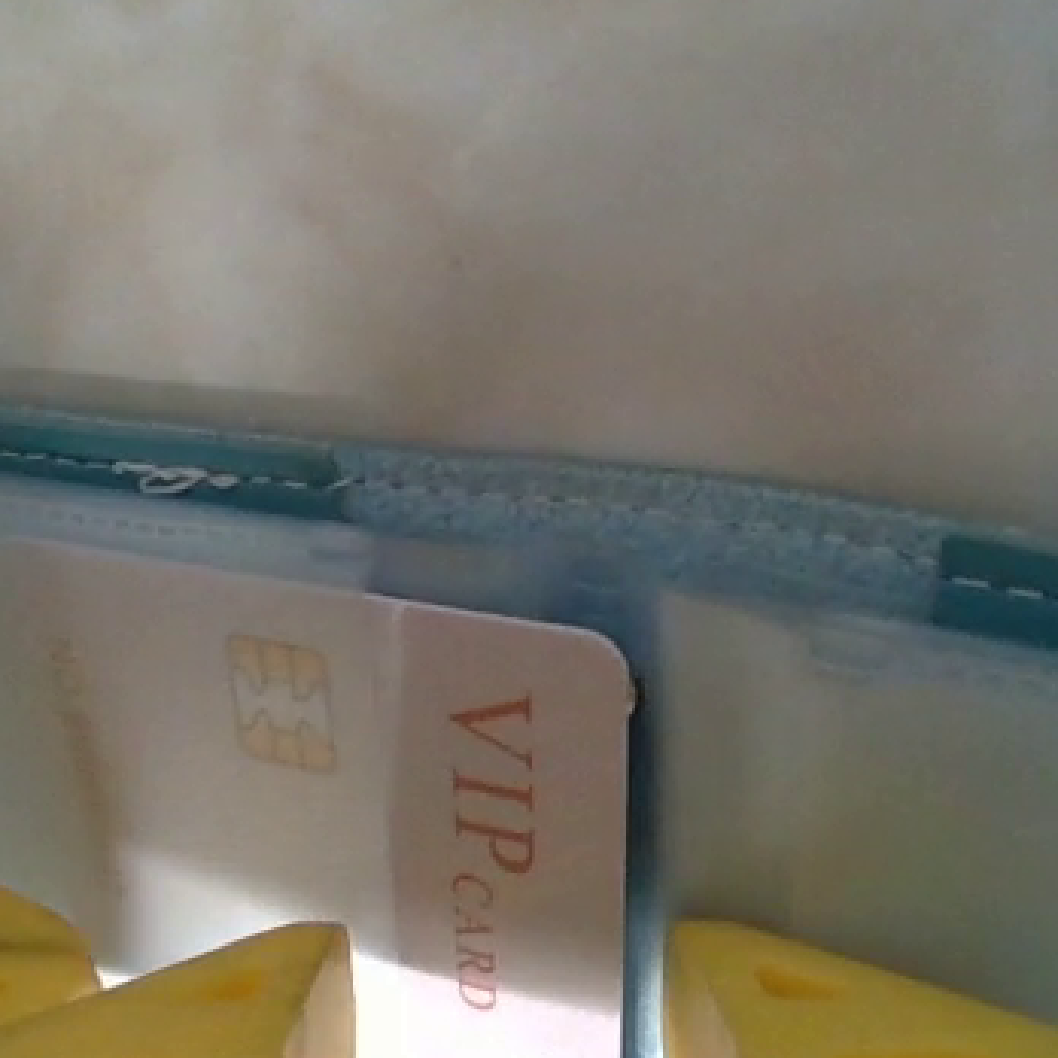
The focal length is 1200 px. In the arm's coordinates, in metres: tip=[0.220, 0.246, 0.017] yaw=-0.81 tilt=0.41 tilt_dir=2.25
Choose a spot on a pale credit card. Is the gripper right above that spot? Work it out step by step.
Pale credit card: pixel (399, 770)
Spot straight below the gripper: (531, 945)
Gap right in the picture ≈ -0.012 m
Gap up in the picture ≈ 0.014 m
Picture right, in the arm's axes = (cos(yaw), sin(yaw)) = (cos(-0.81), sin(-0.81)) = (0.689, -0.724)
Picture up, in the arm's axes = (-sin(yaw), cos(yaw)) = (0.724, 0.689)
Move = gap right × picture right + gap up × picture up = -0.012 × (0.689, -0.724) + 0.014 × (0.724, 0.689) = (0.002, 0.018) m
New position = tip + move = (0.220, 0.246) + (0.002, 0.018) = (0.222, 0.264) m
Distance to move = √(0.002² + 0.018²) = 0.018 m
Lined up (within 0.02 m)? 0.018 < 0.02, so yes
